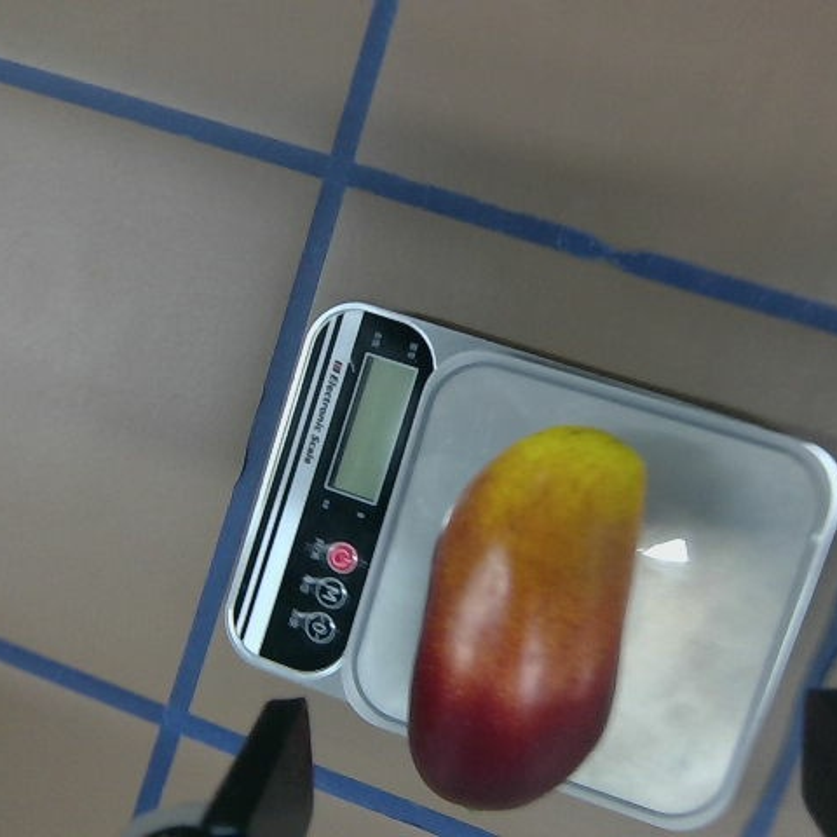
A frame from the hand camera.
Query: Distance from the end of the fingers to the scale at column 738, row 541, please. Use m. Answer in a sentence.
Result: The straight-line distance between the gripper tips and the scale at column 738, row 541 is 0.17 m.
